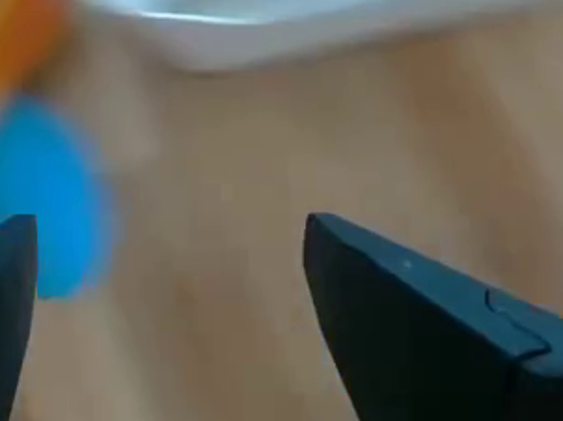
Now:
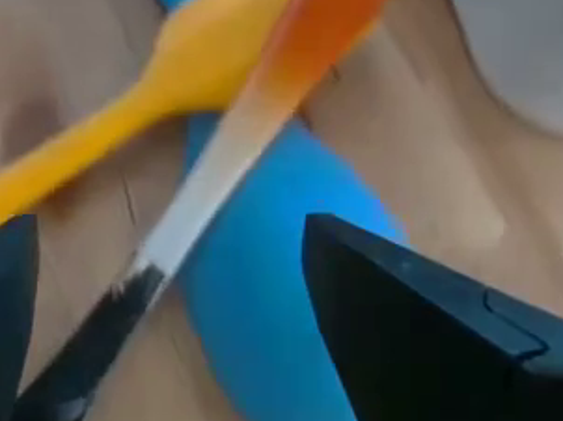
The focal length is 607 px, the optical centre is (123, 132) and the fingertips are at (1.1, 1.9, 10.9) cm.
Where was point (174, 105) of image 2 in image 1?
out of view
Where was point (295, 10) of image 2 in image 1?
[2, 35]
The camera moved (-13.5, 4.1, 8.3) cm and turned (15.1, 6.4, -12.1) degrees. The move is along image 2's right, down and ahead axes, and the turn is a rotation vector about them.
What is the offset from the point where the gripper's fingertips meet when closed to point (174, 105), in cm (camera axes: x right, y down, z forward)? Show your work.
Match in image 1: out of view, so can't triangulate
Estimated depth ~ 15.1 cm
Right of the camera = (x - centre x) * depth / focal length = (174 - 123) * 15.1 / 607 = 1.3 cm
Down from the camera = (y - centre y) * depth / focal length = (105 - 132) * 15.1 / 607 = -0.7 cm
Offset = (right, down, depth) - fingertips = (1.3, -0.7, 15.1) - (1.1, 1.9, 10.9) = (0.2, -2.6, 4.2) cm
Would the fingertips close on that exact spot? no
